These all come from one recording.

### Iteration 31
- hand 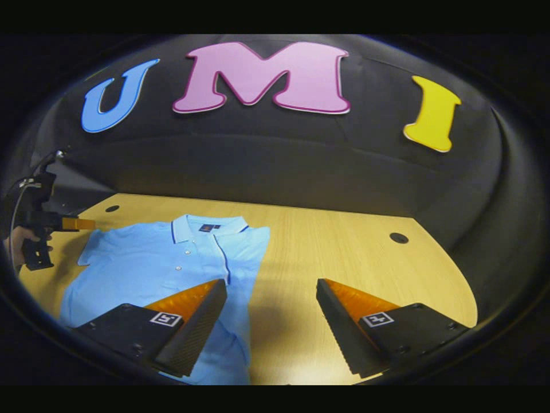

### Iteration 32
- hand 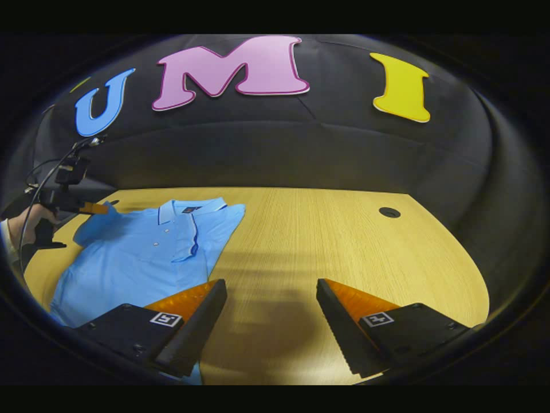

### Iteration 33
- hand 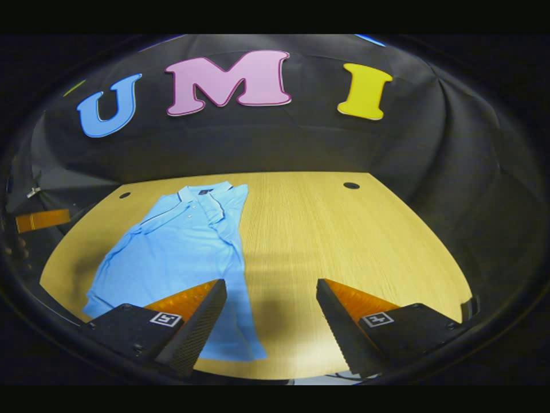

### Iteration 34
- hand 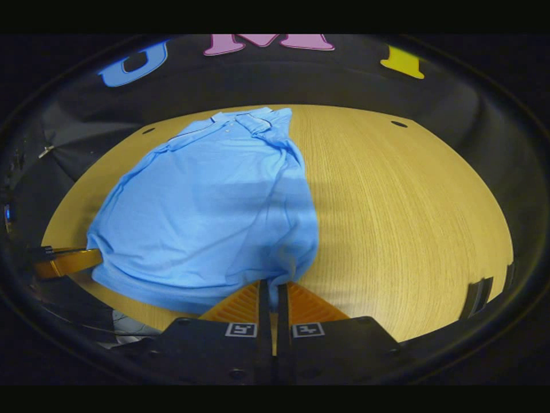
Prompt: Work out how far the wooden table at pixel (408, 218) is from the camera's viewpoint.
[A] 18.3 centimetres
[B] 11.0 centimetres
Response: [A]

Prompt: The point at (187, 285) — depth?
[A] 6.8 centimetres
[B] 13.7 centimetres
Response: [B]

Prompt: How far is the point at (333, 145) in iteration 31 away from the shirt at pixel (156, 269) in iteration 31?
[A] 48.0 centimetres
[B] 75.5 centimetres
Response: [A]

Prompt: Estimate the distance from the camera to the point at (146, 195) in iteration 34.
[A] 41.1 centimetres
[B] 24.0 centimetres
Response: [B]

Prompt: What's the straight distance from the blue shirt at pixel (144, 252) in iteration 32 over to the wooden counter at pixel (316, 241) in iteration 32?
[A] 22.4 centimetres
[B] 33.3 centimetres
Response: [B]

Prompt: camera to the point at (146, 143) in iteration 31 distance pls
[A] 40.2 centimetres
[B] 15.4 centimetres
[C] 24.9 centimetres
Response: [A]

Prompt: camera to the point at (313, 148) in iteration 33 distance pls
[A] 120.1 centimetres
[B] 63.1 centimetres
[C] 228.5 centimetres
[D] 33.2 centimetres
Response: [B]

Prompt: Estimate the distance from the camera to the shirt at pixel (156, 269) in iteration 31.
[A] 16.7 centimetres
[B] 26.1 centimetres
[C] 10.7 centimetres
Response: [B]

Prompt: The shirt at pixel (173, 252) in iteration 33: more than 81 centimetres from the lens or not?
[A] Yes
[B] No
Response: [B]

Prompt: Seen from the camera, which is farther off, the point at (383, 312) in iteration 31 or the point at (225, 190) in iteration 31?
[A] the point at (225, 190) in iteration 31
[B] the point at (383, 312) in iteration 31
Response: [A]

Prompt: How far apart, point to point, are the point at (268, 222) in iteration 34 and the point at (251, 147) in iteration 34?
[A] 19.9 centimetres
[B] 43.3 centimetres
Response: [A]

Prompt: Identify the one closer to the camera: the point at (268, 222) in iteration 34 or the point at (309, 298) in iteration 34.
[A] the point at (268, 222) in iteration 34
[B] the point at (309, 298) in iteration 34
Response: [B]

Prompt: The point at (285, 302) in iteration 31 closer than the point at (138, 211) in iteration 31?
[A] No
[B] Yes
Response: [B]

